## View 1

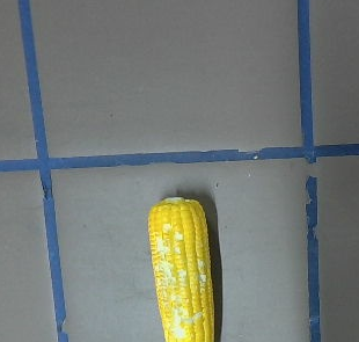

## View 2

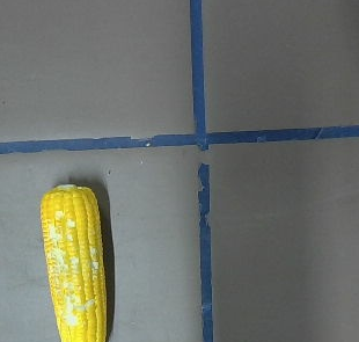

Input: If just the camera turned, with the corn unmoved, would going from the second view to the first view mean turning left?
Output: yes
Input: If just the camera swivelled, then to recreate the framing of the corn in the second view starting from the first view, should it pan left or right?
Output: right
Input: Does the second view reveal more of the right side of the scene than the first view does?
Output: yes
